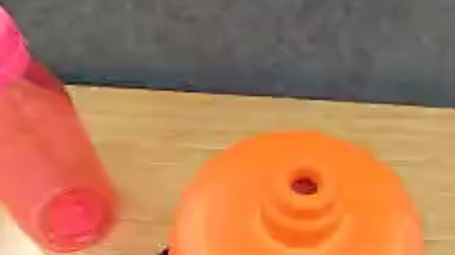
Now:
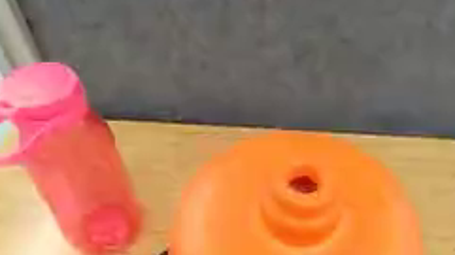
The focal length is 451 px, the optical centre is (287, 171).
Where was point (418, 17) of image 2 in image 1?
out of view
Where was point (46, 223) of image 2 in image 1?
out of view
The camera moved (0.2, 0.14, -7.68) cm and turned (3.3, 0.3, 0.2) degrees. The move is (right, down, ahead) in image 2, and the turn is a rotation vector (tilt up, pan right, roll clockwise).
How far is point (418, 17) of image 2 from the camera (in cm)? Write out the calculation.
Match in image 1: out of view, so can't triangulate
Depth by eye ≈ 43.1 cm
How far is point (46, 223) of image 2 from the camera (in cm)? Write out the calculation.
Match in image 1: out of view, so can't triangulate
Depth by eye ≈ 42.5 cm
